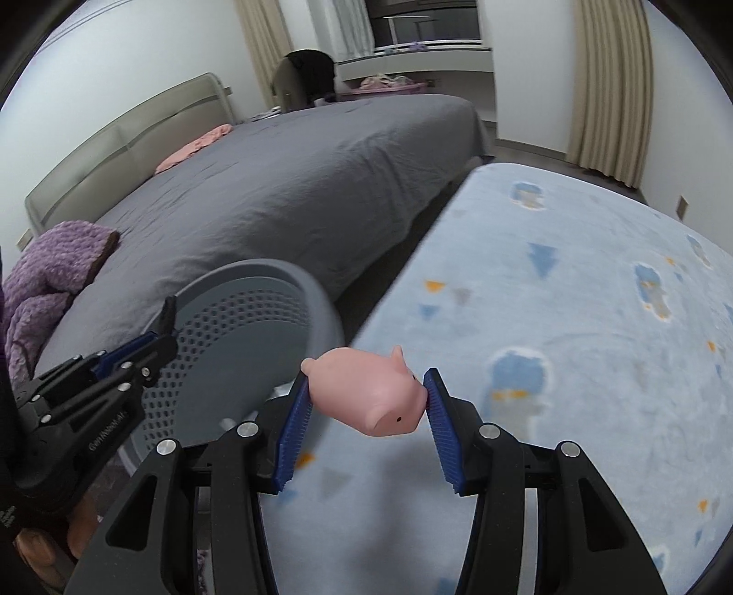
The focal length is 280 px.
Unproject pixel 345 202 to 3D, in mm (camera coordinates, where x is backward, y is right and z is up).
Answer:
(-534, -47, 219)

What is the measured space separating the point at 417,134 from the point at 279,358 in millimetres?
657

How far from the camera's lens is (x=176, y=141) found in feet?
4.837

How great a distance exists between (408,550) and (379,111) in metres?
0.996

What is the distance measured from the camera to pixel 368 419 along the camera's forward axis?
0.095m

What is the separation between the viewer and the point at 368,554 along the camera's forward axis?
118 millimetres

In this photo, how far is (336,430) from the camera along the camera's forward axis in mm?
175

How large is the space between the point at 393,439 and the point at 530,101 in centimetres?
205.0

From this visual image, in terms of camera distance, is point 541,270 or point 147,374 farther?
point 541,270

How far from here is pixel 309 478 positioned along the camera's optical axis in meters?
0.155

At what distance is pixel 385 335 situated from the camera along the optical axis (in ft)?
0.716

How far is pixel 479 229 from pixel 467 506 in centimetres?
26.6

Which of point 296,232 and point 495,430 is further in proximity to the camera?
point 296,232

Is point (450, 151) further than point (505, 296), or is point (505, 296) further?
point (450, 151)

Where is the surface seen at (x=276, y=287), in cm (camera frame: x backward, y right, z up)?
(-29.9, -10.1, 2.8)

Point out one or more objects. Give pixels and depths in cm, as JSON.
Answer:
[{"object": "pink toy pig", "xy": [371, 394], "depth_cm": 9.7}, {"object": "pale blue blanket", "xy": [573, 321], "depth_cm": 19.1}]

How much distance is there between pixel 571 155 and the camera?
1.211 m

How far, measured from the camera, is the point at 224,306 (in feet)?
1.082
